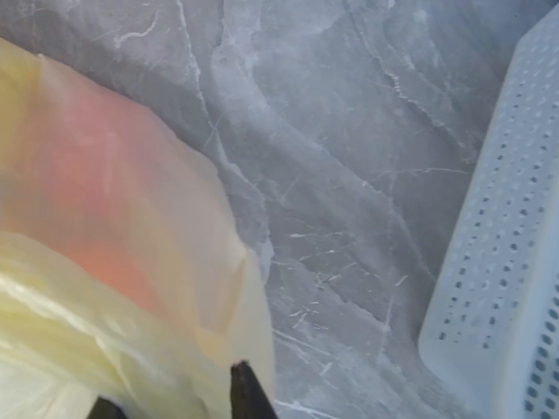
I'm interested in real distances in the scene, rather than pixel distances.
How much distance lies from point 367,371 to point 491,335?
0.311 ft

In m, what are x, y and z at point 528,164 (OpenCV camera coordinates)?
(0.146, -0.028, 0.281)

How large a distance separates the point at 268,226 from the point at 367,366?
0.375 ft

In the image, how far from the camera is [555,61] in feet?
1.007

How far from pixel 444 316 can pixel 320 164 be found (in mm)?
122

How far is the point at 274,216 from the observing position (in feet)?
0.947

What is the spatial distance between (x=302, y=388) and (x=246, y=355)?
0.057 meters

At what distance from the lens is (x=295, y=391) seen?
0.938 ft

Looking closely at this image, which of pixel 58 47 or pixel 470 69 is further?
pixel 470 69

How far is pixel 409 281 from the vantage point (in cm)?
32.7

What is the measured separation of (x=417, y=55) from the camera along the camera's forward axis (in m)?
0.351

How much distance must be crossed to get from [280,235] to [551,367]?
0.223 meters

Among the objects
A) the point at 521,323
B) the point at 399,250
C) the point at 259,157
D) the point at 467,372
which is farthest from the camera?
the point at 399,250

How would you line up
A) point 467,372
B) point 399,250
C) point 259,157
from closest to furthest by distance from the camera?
point 467,372, point 259,157, point 399,250

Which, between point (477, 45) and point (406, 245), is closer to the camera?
point (406, 245)

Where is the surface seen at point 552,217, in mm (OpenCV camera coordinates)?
(128, 1, 232)

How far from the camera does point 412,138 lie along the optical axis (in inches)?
13.38

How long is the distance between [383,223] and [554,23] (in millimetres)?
187

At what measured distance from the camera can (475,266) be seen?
0.285 m

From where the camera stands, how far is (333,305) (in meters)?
0.301

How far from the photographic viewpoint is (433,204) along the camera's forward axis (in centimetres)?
34.2

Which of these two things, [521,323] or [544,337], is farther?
[544,337]

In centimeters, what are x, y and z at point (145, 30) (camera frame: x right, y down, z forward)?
(-9.8, -12.4, 26.1)
